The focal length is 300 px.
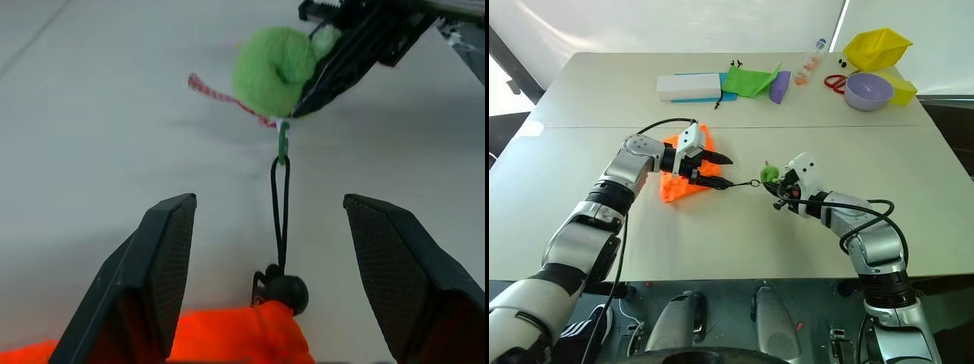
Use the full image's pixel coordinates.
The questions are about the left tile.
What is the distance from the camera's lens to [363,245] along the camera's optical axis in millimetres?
89

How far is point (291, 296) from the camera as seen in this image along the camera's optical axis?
107 millimetres

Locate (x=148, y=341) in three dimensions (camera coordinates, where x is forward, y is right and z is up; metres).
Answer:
(0.064, -0.021, -0.035)

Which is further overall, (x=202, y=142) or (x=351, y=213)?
(x=202, y=142)

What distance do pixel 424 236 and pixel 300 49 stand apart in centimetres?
10.5

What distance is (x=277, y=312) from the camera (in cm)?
10.5

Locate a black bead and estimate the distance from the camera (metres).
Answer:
(288, 293), 0.107 metres

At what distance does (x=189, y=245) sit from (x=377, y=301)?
0.06m

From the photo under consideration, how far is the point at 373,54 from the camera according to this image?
0.15 meters

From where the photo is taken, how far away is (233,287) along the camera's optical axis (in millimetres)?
129

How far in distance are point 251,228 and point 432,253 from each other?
92 mm

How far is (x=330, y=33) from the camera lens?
0.469ft

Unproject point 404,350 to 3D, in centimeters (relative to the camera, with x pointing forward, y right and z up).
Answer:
(6.6, 3.6, -3.8)

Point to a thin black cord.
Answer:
(280, 213)

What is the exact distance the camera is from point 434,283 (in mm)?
60

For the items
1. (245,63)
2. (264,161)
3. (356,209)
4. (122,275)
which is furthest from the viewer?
(264,161)

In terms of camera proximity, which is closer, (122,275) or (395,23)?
(122,275)

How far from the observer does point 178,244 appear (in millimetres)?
80
